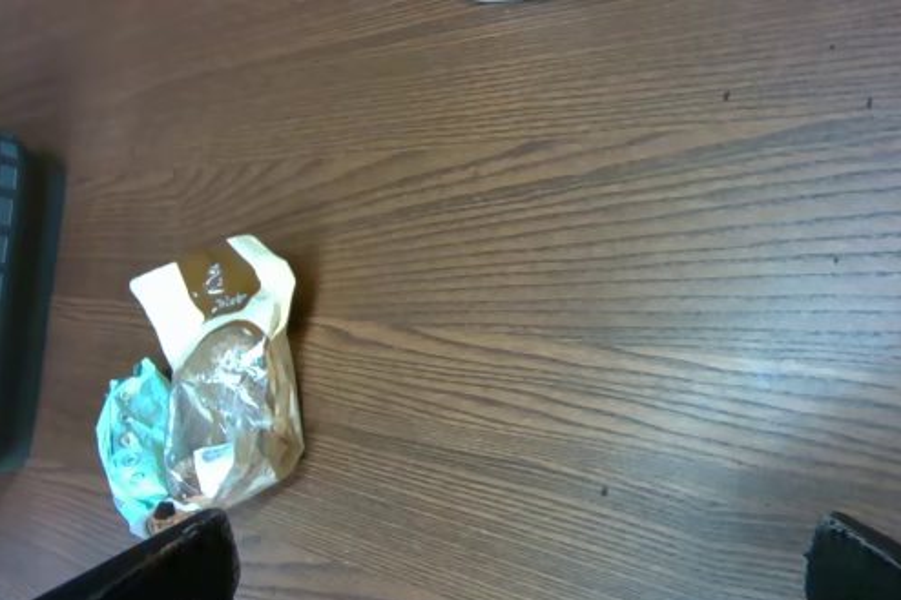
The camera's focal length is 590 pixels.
tool tip to the pouch at (223,394) along axis: 0.259 meters
the pouch at (223,394) left-right relation to gripper: Left
